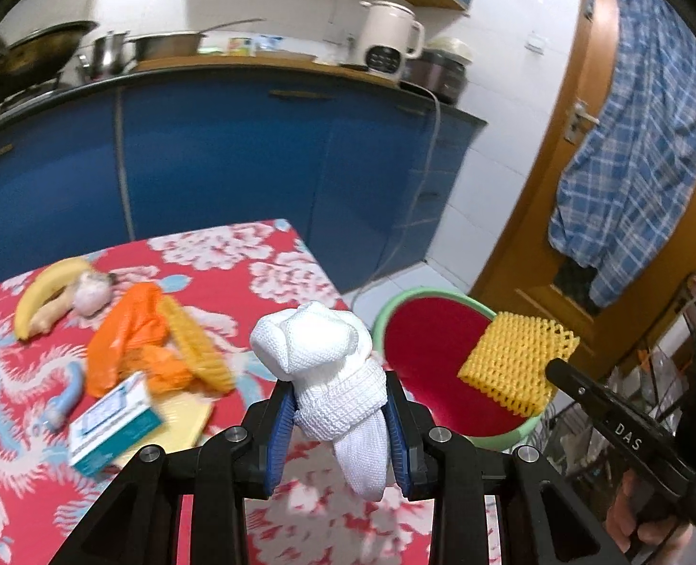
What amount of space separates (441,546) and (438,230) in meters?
1.444

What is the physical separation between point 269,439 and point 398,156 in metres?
0.926

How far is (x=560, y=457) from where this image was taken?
2.006ft

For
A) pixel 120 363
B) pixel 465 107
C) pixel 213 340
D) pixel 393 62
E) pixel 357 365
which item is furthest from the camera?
pixel 465 107

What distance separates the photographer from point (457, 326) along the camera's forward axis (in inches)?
17.47

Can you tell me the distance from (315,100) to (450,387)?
654mm

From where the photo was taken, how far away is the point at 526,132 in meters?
0.911

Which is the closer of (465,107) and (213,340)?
(213,340)

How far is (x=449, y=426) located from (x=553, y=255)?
853 mm

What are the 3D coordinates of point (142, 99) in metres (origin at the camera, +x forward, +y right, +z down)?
(0.331, -0.338, -0.315)

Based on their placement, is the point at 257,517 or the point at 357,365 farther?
the point at 257,517

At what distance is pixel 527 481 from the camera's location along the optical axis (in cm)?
4.9

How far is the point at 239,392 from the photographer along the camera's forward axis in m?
0.225

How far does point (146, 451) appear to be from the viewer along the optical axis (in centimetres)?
5.6

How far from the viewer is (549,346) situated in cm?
19.0

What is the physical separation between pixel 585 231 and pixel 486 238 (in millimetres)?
484

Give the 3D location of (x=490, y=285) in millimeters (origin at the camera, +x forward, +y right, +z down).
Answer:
(1193, 627, 7)

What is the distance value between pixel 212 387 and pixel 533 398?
24.7 centimetres

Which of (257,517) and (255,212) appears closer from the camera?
(257,517)

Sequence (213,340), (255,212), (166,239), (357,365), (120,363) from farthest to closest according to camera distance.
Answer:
(255,212) > (166,239) > (213,340) > (120,363) > (357,365)

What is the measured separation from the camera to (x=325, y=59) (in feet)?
3.134

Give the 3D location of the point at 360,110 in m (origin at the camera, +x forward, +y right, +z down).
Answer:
(0.659, 0.034, -0.438)

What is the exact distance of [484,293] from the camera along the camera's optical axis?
122.9cm
